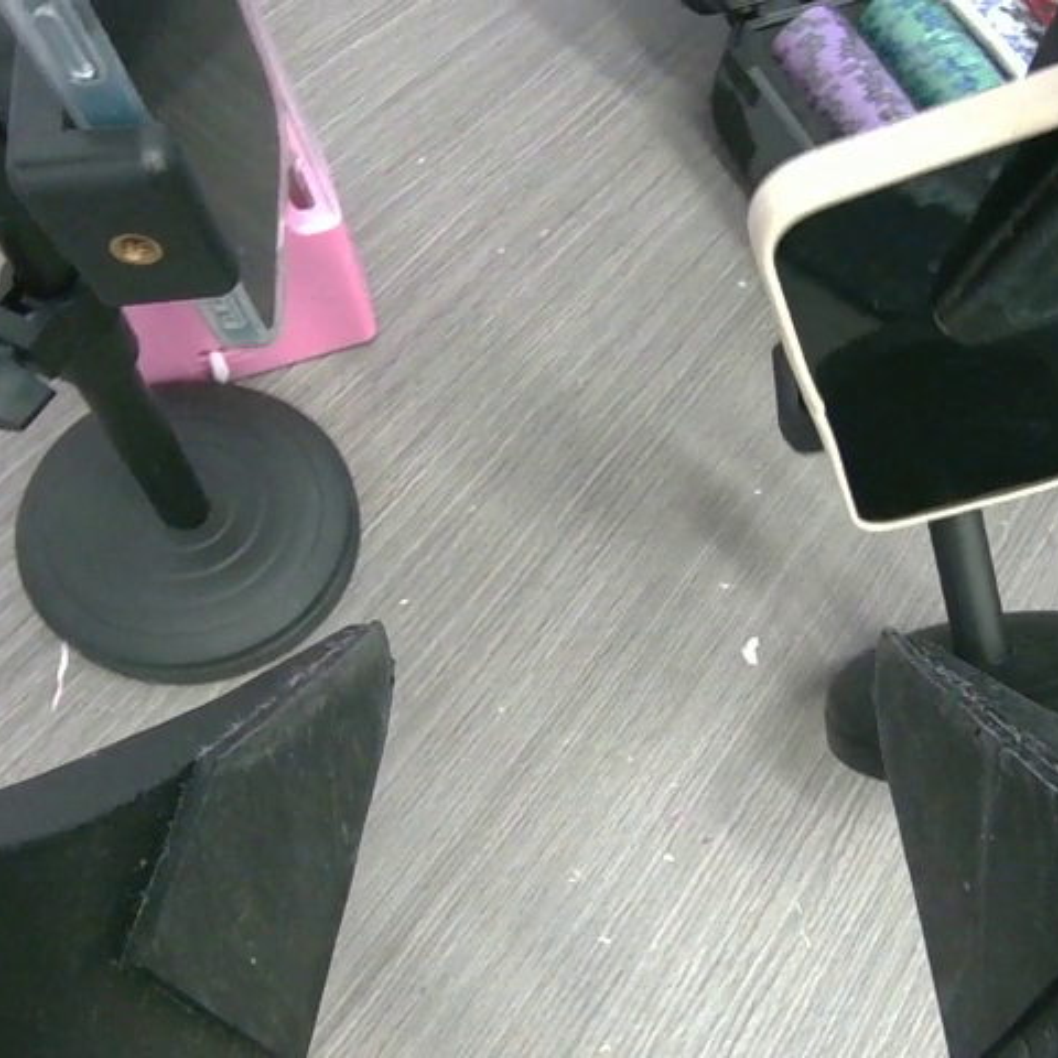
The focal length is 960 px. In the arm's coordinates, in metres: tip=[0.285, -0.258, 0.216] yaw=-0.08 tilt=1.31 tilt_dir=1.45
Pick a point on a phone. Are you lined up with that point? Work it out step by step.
Phone: at (959, 428)
Where the gripper would land, going straight down: (536, 828)
Error right in the picture ≈ 0.092 m
Error up in the picture ≈ 0.079 m
Picture right, in the arm's axes = (cos(yaw), sin(yaw)) = (cos(-0.08), sin(-0.08)) = (0.997, -0.080)
Picture up, in the arm's axes = (-sin(yaw), cos(yaw)) = (0.080, 0.997)
Move = error right · picture right + error up · picture up = 0.092 · (0.997, -0.080) + 0.079 · (0.080, 0.997) = (0.098, 0.071) m
Goal = tip + move = (0.285, -0.258) + (0.098, 0.071) = (0.383, -0.187) m
Distance to move = √(0.098² + 0.071²) = 0.121 m
Lined up (within 0.02 m)? 0.121 ≥ 0.02, so no
